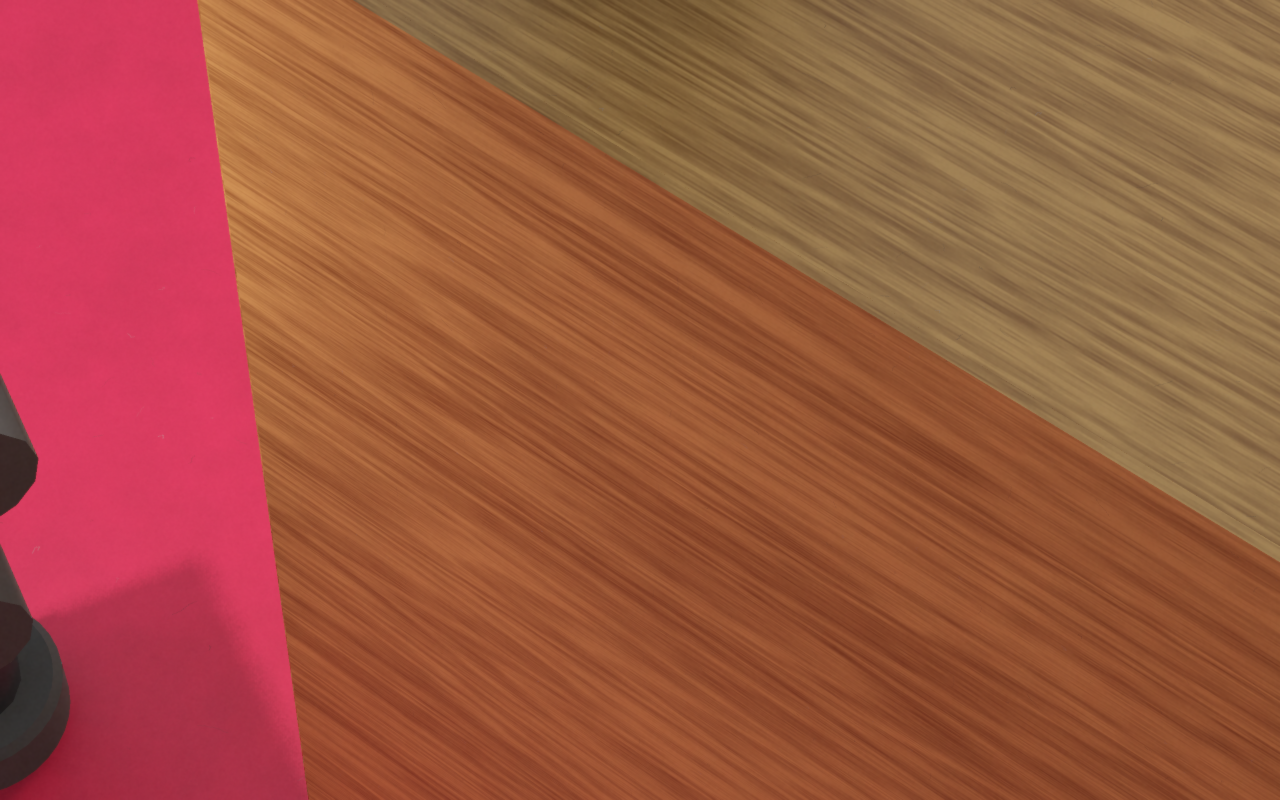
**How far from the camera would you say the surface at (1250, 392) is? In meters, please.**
approx. 0.7 meters

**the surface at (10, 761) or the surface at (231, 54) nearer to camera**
the surface at (231, 54)

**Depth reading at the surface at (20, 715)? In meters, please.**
approx. 1.3 meters

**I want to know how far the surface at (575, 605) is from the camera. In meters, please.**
approx. 0.9 meters

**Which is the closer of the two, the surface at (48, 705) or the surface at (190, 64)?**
the surface at (48, 705)

